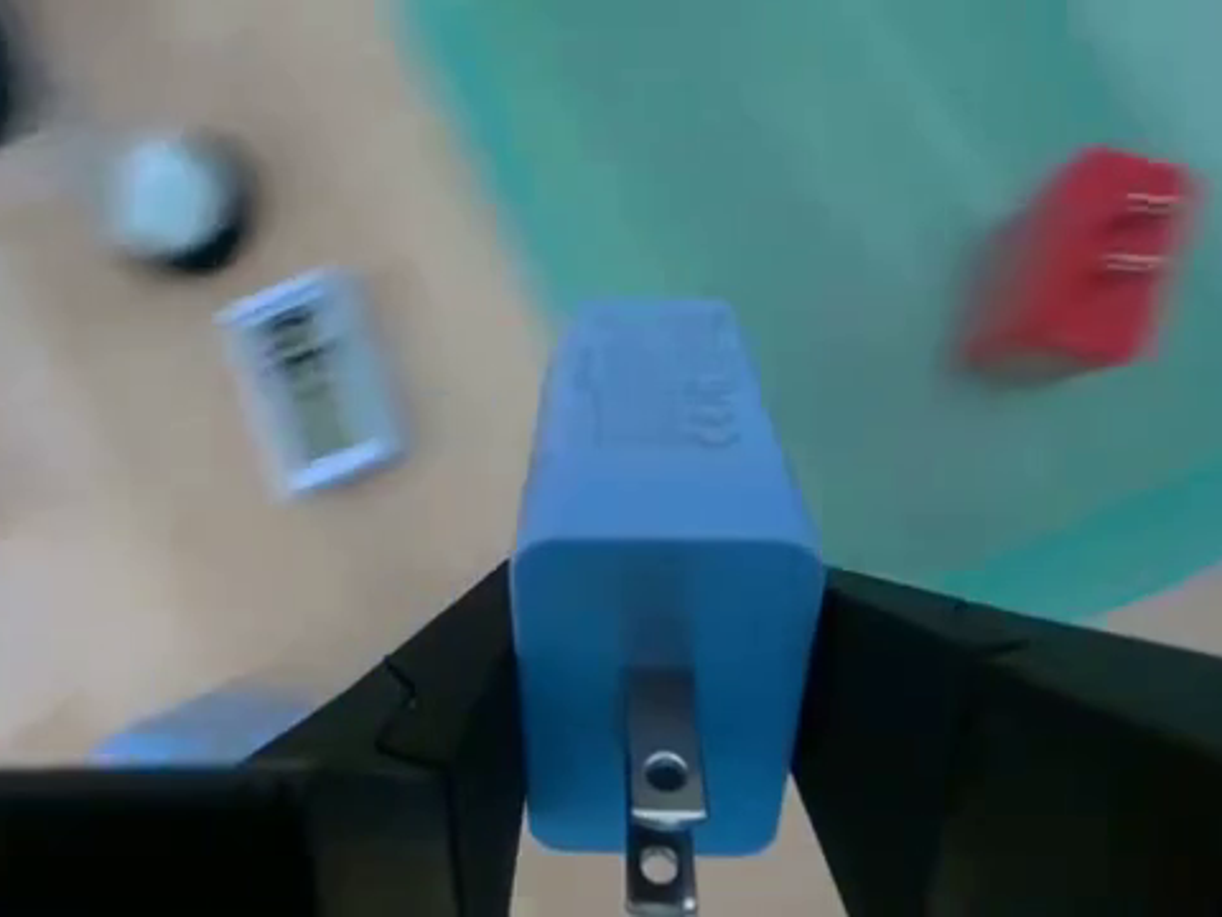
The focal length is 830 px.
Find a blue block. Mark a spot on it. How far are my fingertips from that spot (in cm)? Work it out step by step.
Where the fingertips would meet: at (657, 598), depth ≈ 10.9 cm
Blue block: at (665, 564), depth ≈ 7.4 cm
Ahead = object depth − fingertip depth = 7.4 − 10.9 = -3.5 cm
Right of the fingertips ≈ -0.3 cm
Down from the fingertips ≈ -0.9 cm
Distance = √(ahead² + right² + down²) = √((-3.5)² + (-0.3)² + (-0.9)²) = 3.6 cm
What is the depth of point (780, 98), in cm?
25.1
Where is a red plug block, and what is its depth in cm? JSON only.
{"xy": [1083, 258], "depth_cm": 18.5}
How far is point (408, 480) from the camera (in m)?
0.261
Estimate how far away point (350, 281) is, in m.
0.266
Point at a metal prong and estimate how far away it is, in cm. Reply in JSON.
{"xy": [660, 691], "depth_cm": 7.7}
